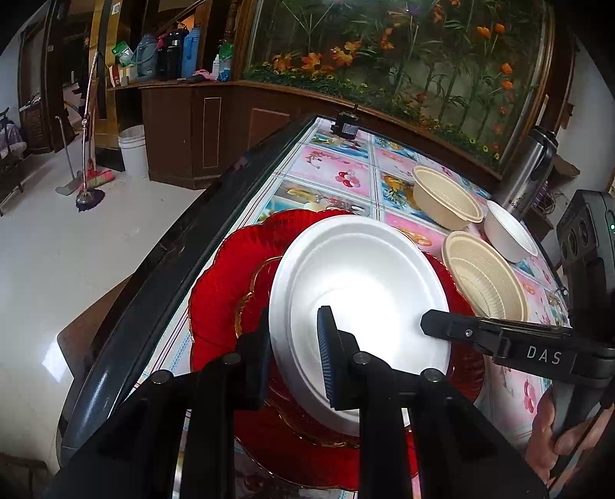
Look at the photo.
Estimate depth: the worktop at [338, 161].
Around 39.6cm.

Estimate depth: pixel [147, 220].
Around 120.1cm.

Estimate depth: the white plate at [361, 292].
Around 16.1cm.

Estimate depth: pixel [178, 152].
Around 129.4cm.

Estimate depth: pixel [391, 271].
Around 16.2cm.

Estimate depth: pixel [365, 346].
Around 14.3cm.

